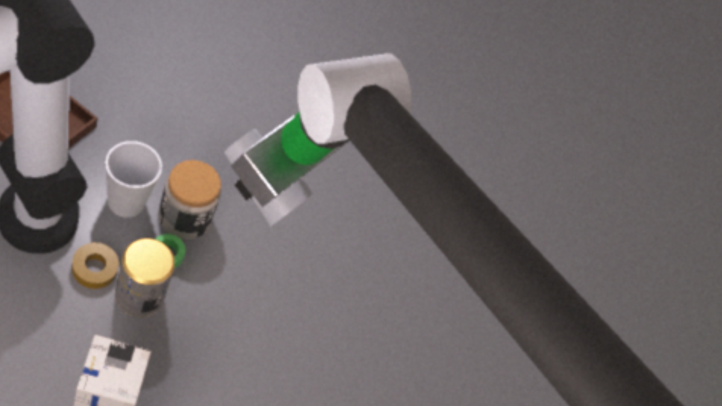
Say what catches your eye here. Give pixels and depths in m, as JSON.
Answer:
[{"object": "can", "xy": [144, 277], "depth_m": 1.384}, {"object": "cup", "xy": [134, 171], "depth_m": 1.557}, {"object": "box", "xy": [108, 394], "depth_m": 1.206}]

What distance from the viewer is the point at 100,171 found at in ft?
5.203

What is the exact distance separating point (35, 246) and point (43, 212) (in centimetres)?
8.4

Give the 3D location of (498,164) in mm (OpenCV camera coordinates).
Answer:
(241, -69, 1845)

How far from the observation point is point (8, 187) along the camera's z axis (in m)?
1.484

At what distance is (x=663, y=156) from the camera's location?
197.7cm

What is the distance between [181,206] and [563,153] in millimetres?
761

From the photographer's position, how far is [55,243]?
1.462 meters

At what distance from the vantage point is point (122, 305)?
57.25 inches

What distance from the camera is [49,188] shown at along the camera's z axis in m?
1.348

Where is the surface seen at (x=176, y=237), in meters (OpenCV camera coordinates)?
(-0.282, 0.052, 1.541)

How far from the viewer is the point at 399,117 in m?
0.928

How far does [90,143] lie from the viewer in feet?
5.280
